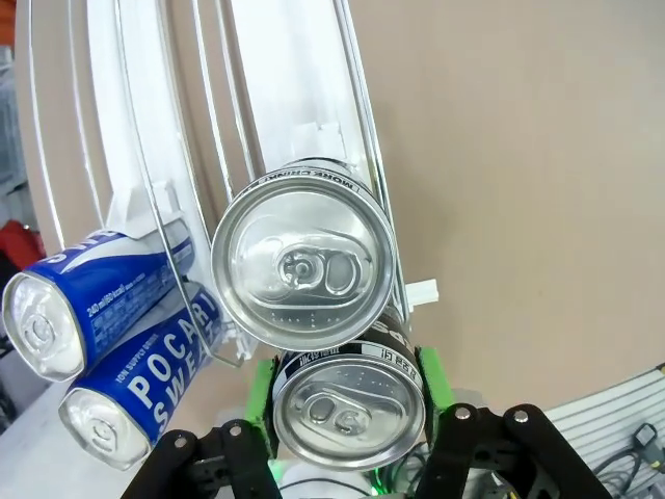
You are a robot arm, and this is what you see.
Question: If you stretched a string from the spot at pixel (x=479, y=45) straight to the black can at (x=348, y=415), how long would it be?
Answer: Best guess: 9.4 inches.

Question: If I'm looking through this camera, how far away is the spot at pixel (x=104, y=154)?
Answer: Close to 9.2 inches.

Question: Between the spot at pixel (x=104, y=154) and the spot at pixel (x=84, y=469), what's the distance?
Answer: That's roughly 60.0 inches.

Question: How far off is the black can at (x=348, y=415) from whoever took this picture?
Answer: Somewhere near 4.7 inches.

Question: I want to know how far the spot at pixel (x=210, y=283) is from the spot at pixel (x=276, y=156).
Answer: I get 4.0 inches.

Question: please estimate depth for the spot at pixel (x=210, y=283)
Answer: About 10.2 inches.

